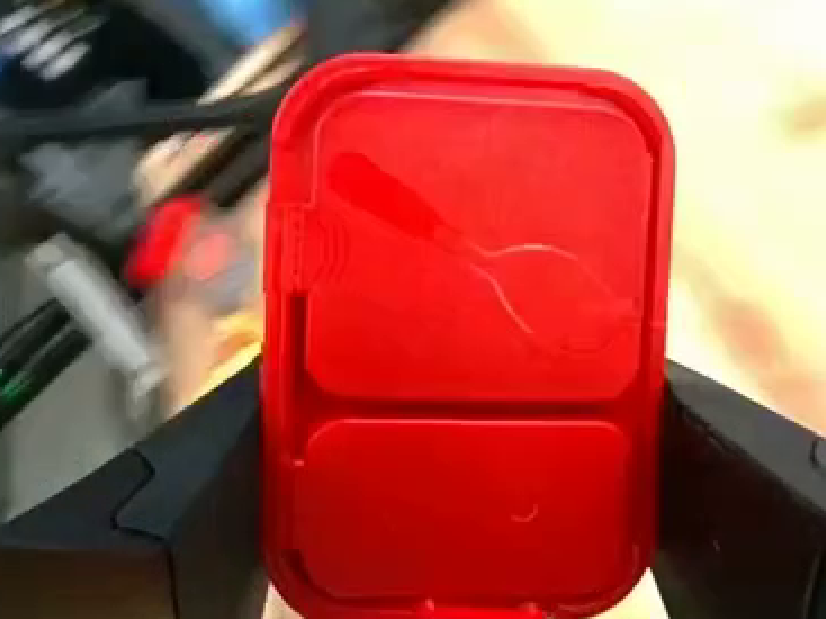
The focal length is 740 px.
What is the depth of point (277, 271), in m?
0.085
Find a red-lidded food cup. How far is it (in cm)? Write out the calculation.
Pixel: (464, 372)
Edge pixels: (264, 339), (662, 359)
Apparent size = sqrt((662 - 264)**2 + (359 - 339)**2) = 399 px
Real size ~ 4.7 cm
Distance from the camera = focal length * real size / apparent size = 740 * 4.7 / 399 = 8.7 cm
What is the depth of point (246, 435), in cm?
8.0
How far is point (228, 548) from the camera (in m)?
0.074
